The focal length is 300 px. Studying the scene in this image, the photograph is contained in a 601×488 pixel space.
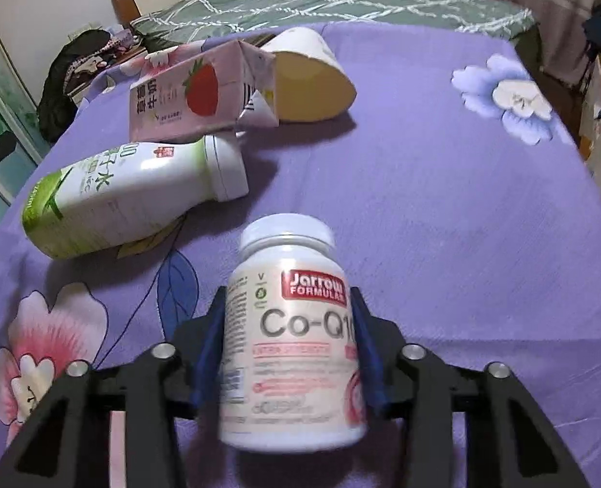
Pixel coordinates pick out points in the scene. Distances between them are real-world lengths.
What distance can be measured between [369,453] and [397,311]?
64mm

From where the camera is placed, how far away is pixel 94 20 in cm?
124.5

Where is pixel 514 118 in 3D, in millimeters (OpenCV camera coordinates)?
(180, -99, 183)

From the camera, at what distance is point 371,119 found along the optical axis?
20.3 cm

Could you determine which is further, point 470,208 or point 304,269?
point 470,208

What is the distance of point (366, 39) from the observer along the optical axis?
26.4 cm

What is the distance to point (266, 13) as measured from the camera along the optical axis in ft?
3.45

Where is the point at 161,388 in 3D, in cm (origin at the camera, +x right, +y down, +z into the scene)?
(-3.4, 3.7, 6.2)

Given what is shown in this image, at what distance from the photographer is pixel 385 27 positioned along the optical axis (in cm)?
26.6

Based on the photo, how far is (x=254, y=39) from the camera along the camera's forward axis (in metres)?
0.25

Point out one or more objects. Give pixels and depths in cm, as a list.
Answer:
- white supplement bottle (290, 341): 8.2 cm
- tipped paper cup (315, 75): 17.4 cm
- purple flowered cloth (436, 196): 15.7 cm
- pink strawberry milk carton (188, 99): 15.5 cm
- green-and-white drink bottle (130, 196): 13.3 cm

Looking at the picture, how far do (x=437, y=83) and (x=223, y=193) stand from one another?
0.21 meters

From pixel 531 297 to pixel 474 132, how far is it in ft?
0.42

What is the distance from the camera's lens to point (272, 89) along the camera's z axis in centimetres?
15.0

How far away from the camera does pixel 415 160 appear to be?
0.571 ft

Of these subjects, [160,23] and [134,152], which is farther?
[160,23]

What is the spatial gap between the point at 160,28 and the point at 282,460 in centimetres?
199.7

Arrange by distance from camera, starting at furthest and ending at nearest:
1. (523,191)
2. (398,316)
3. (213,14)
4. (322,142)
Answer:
(213,14) → (322,142) → (523,191) → (398,316)
